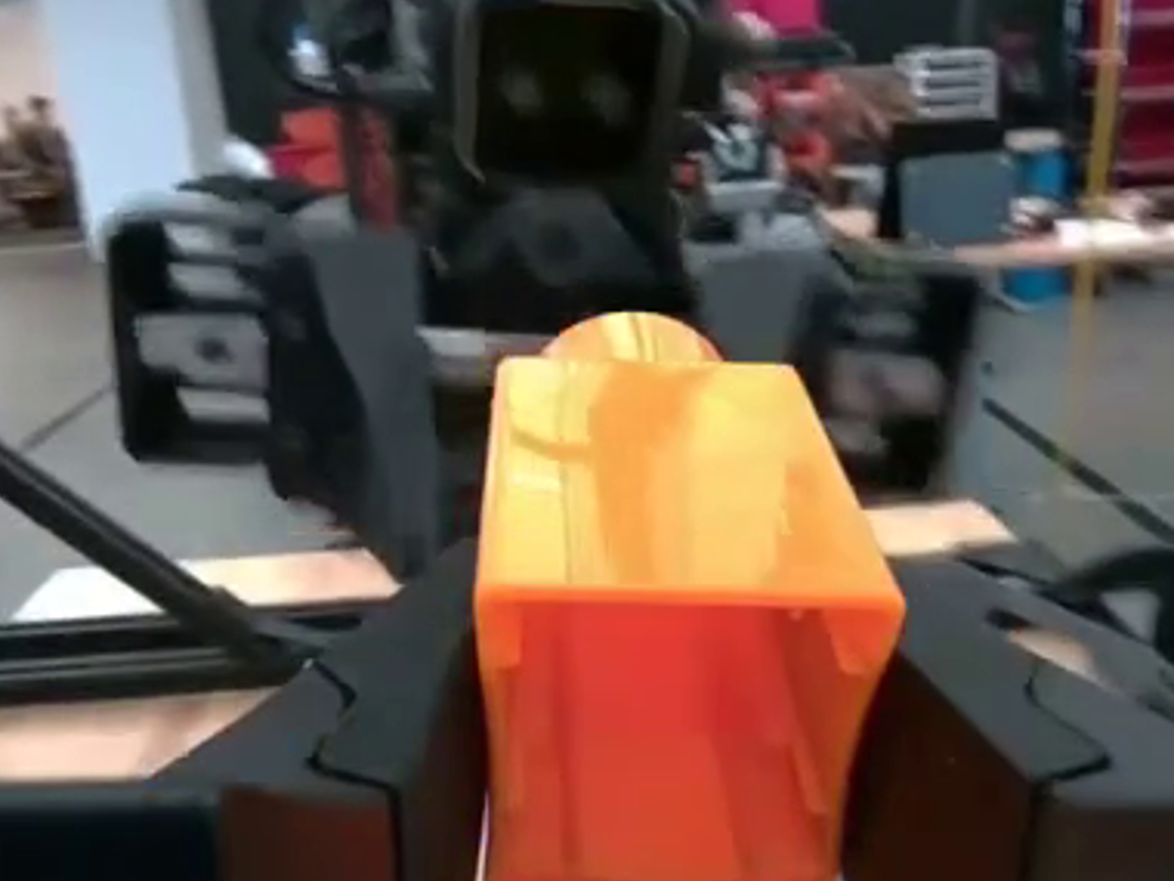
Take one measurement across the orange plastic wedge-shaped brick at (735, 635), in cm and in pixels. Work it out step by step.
True size: about 3.2 cm
Edges: (477, 635), (894, 635)
Size in the image = 894 - 477 = 417 px
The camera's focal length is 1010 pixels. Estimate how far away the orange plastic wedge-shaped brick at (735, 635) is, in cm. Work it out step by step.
Depth = focal length * true size / size in the image = 1010 * 3.2 / 417 = 7.8 cm
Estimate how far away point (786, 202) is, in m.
2.084
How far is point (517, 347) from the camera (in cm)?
21.4
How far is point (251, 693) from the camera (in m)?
0.622
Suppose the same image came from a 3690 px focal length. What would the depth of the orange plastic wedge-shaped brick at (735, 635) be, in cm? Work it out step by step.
Depth = focal length * true size / size in the image = 3690 * 3.2 / 417 = 28.3 cm
